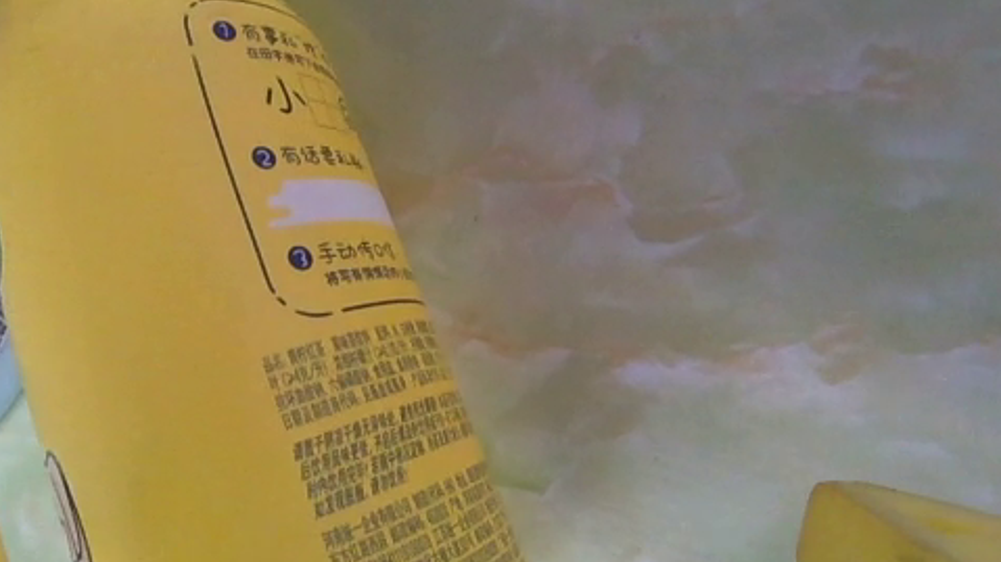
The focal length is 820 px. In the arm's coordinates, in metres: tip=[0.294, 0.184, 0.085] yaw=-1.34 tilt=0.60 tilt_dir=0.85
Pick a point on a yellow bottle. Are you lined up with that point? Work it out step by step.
Yellow bottle: at (291, 542)
Going straight down, the gripper lands at: (414, 519)
Gap right in the picture ≈ -0.014 m
Gap up in the picture ≈ -0.002 m
Picture right, in the arm's axes = (cos(yaw), sin(yaw)) = (cos(-1.34), sin(-1.34)) = (0.229, -0.973)
Picture up, in the arm's axes = (-sin(yaw), cos(yaw)) = (0.973, 0.229)
Move = gap right × picture right + gap up × picture up = -0.014 × (0.229, -0.973) + (-0.002) × (0.973, 0.229) = (-0.005, 0.013) m
Target = tip + move = (0.294, 0.184) + (-0.005, 0.013) = (0.289, 0.197) m
Distance to move = √((-0.005)² + 0.013²) = 0.014 m
Lined up (within 0.02 m)? 0.014 < 0.02, so yes
